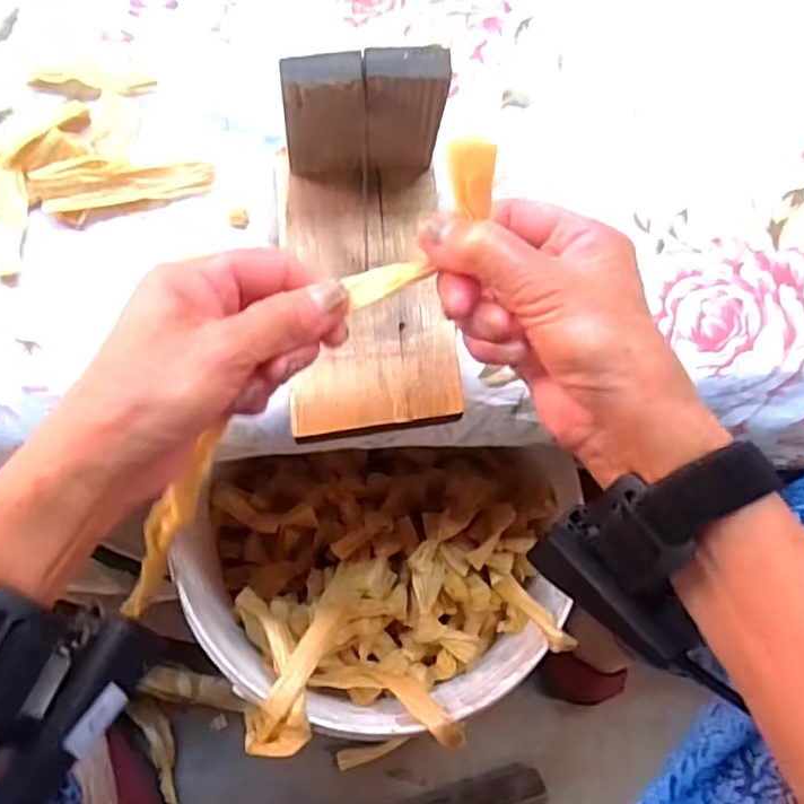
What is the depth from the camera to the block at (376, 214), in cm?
33.7
